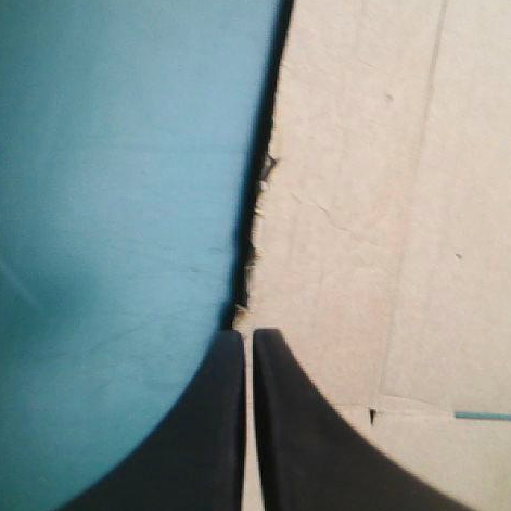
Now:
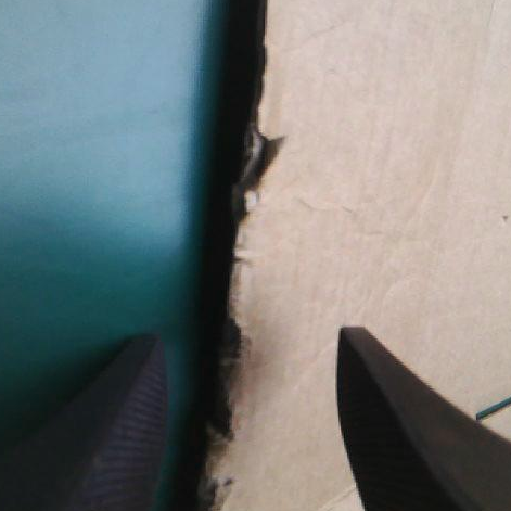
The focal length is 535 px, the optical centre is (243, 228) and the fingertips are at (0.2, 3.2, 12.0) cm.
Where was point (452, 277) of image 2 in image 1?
[414, 284]
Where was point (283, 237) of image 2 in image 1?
[282, 210]
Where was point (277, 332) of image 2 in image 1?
[277, 260]
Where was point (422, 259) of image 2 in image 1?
[384, 260]
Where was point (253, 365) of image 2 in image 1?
[262, 272]
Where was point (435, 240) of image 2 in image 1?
[394, 251]
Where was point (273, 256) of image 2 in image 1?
[276, 218]
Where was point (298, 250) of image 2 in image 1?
[291, 220]
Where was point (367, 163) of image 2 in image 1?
[335, 187]
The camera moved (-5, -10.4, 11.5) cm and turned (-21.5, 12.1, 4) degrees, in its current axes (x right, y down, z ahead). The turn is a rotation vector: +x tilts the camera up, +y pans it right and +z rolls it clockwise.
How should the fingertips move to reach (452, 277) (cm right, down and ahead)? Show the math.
Same point in image 1: (414, 284)
Lens distortion: small
Corrected for the turn = (414, 284) rotated by (21.5, -12.1, -4) degrees = (295, 73)
Disparity in y = 73 − 277 = -204 px
Pixels from centre = 73 − 228 = -155 px
Depth = (focal length × move down − pixels from centre × move ahead) ÷ disparity = (535 × (-10.4) − (-155) × 11.5) ÷ (-204) = (-5564 − (-1782.5)) ÷ (-204) = -3781.5 ÷ (-204) = 18.5 cm
Right of the camera = (x − centre x) × depth ÷ focal length = (452 − 243) × 18.5 ÷ 535 = 7.2 cm
Down from the camera = (y − centre y) × depth ÷ focal length = (277 − 228) × 18.5 ÷ 535 = 1.7 cm
Offset = (right, down, depth) − fingertips = (7.2, 1.7, 18.5) − (0.2, 3.2, 12.0) = (7.0, -1.5, 6.5) cm
Would the fingertips close on that exact spot? no
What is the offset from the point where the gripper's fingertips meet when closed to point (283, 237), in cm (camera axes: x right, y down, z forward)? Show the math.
Same point in image 1: (282, 210)
Lens distortion: small
Corrected for the turn = (282, 210) rotated by (21.5, -12.1, -4) degrees = (156, -4)
Disparity in y = -4 − 237 = -241 px
Pixels from centre = -4 − 228 = -232 px
Depth = (focal length × move down − pixels from centre × move ahead) ÷ disparity = (535 × (-10.4) − (-232) × 11.5) ÷ (-241) = (-5564 − (-2668)) ÷ (-241) = -2896 ÷ (-241) = 12.0 cm
Right of the camera = (x − centre x) × depth ÷ focal length = (283 − 243) × 12.0 ÷ 535 = 0.9 cm
Down from the camera = (y − centre y) × depth ÷ focal length = (237 − 228) × 12.0 ÷ 535 = 0.2 cm
Offset = (right, down, depth) − fingertips = (0.9, 0.2, 12.0) − (0.2, 3.2, 12.0) = (0.7, -3.0, 0.0) cm
Would the fingertips close on that exact spot? no
